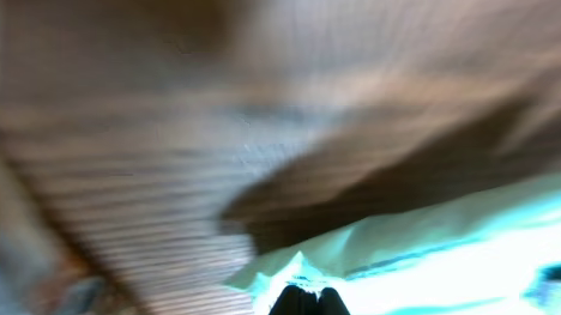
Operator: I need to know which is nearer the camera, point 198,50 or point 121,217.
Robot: point 198,50
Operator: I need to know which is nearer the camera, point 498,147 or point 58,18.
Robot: point 58,18
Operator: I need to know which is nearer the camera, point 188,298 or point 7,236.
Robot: point 7,236
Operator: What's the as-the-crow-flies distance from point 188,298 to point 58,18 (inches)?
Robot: 4.0 inches
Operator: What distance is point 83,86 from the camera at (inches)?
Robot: 3.7 inches
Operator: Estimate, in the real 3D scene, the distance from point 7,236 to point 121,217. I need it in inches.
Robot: 1.2 inches
